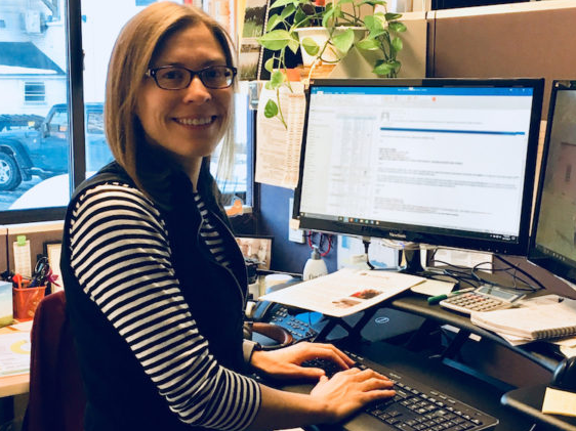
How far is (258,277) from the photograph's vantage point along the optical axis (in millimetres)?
2118

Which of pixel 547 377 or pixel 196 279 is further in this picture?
pixel 547 377

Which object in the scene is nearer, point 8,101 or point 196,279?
point 196,279

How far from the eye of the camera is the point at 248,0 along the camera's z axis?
6.32 ft

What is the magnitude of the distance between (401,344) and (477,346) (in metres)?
0.27

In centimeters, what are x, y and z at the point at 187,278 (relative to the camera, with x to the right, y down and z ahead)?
(-15, 10, 108)

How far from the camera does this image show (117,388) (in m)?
1.05

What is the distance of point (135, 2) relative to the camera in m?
2.95

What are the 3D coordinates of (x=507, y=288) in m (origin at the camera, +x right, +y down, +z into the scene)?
(0.44, 0.15, 1.42)

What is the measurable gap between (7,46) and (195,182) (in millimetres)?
1751

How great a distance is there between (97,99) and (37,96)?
0.23 meters

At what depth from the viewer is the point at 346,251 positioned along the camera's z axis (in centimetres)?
215

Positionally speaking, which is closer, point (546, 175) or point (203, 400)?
point (203, 400)

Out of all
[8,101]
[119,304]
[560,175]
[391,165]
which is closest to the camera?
[119,304]

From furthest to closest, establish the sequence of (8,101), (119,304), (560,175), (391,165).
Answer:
(8,101)
(391,165)
(560,175)
(119,304)

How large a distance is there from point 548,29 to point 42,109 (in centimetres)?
190

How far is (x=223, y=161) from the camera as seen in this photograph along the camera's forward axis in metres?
1.45

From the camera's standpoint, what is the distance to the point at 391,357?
52.6 inches

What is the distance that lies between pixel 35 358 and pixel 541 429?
101 centimetres

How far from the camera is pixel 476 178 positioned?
1.38m

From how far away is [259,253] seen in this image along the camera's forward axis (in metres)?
2.37

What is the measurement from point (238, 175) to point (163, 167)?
62.5 inches

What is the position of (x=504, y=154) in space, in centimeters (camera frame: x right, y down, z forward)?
(42, -12, 135)
